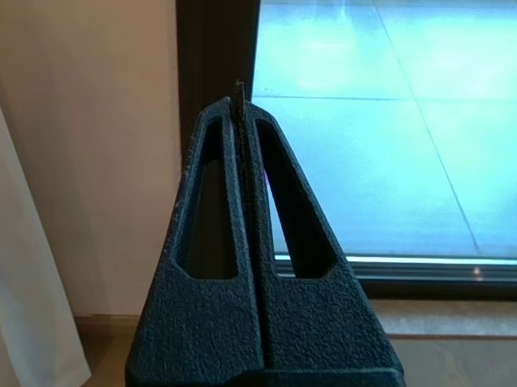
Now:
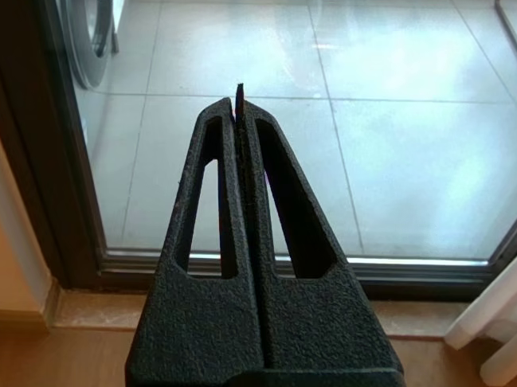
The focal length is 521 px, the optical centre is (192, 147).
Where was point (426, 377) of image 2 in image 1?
out of view
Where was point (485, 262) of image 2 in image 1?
out of view
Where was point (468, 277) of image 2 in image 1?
out of view
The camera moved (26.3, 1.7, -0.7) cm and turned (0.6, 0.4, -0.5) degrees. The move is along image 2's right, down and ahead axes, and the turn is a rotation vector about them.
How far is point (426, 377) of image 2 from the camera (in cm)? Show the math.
Same point in image 1: out of view, so can't triangulate
Depth ≈ 100.8 cm
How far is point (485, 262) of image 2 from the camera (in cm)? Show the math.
Same point in image 1: out of view, so can't triangulate
Depth ≈ 111.2 cm
